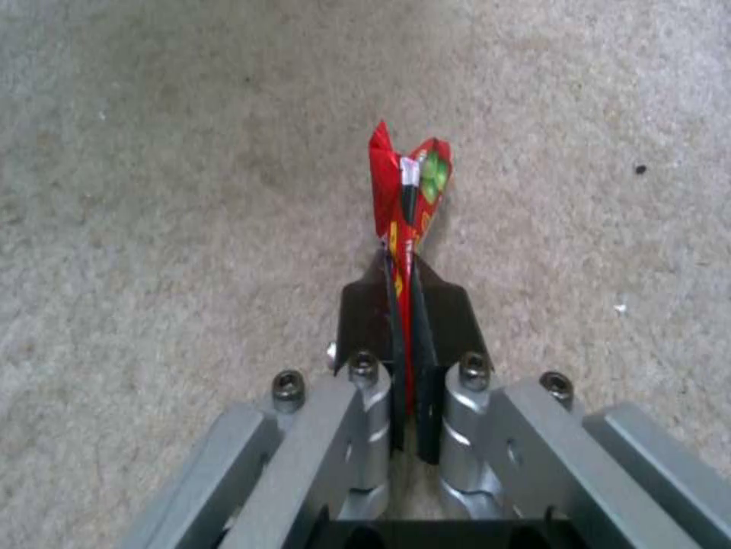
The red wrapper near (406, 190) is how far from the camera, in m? about 0.133 meters
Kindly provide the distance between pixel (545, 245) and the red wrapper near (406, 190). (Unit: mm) about 72 millimeters
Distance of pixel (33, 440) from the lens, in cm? about 11.3 centimeters
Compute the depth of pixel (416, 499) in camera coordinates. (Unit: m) about 0.114 meters
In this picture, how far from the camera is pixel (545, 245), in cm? about 16.2 centimeters
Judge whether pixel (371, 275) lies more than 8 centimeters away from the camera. yes
